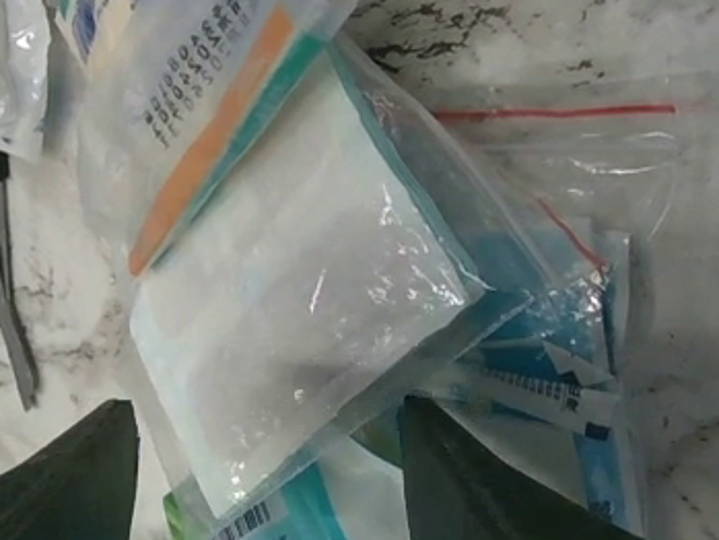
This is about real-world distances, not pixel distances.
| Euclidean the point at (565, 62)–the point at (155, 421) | 17.6 cm |
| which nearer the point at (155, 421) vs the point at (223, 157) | the point at (223, 157) |
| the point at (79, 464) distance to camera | 10.5 cm |
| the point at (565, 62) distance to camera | 13.6 cm |
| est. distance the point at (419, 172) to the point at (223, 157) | 4.0 cm |
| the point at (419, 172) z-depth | 13.3 cm |
